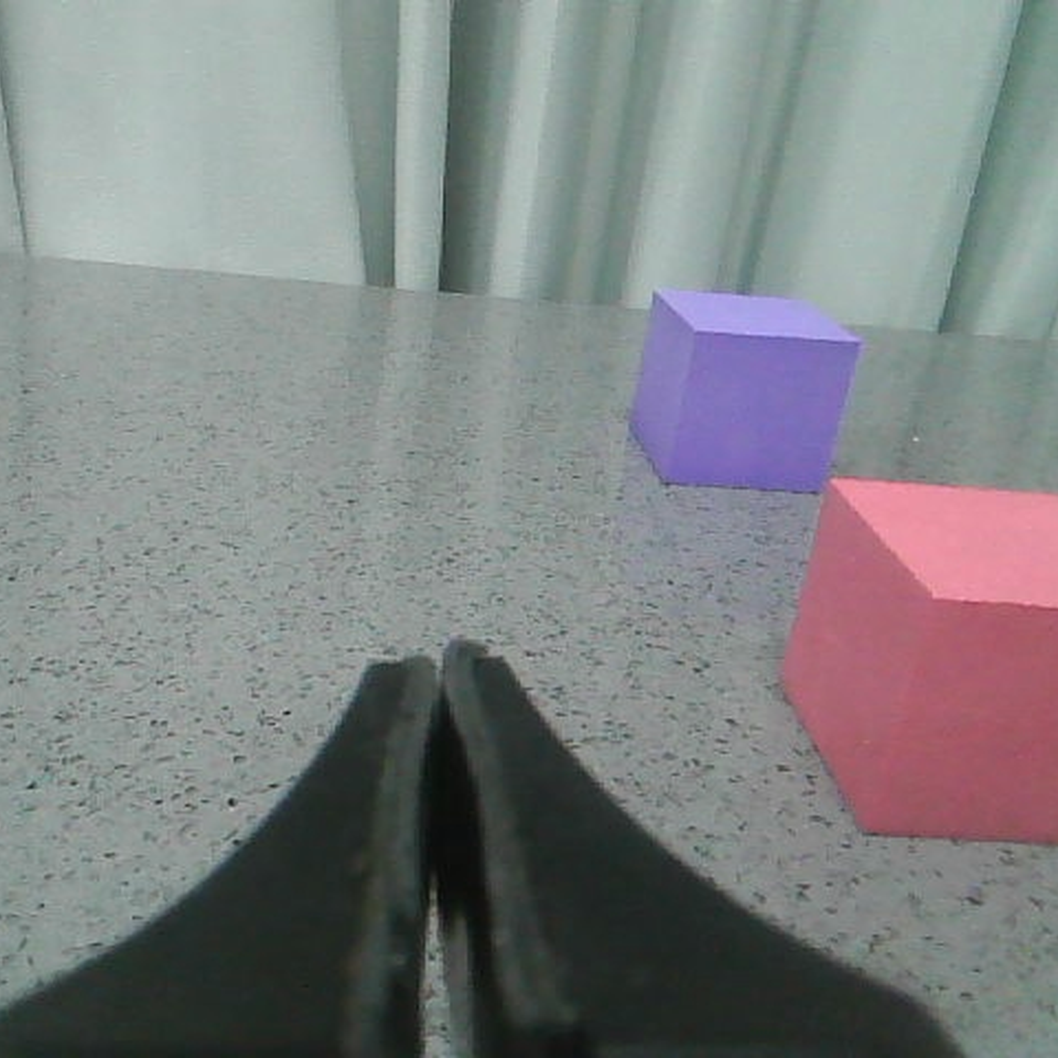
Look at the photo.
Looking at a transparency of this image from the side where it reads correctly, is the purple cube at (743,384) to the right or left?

Right.

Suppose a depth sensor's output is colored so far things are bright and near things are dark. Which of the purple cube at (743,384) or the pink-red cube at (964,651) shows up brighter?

The purple cube.

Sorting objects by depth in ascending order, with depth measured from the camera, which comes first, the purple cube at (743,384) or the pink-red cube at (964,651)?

The pink-red cube.

